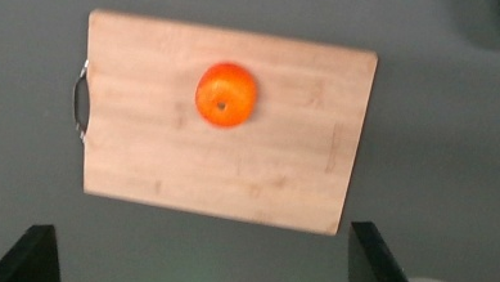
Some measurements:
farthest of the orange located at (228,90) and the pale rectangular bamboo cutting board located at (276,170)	the pale rectangular bamboo cutting board
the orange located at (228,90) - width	6 centimetres
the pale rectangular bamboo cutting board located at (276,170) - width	33 centimetres
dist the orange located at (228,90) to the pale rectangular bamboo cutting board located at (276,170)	14 centimetres
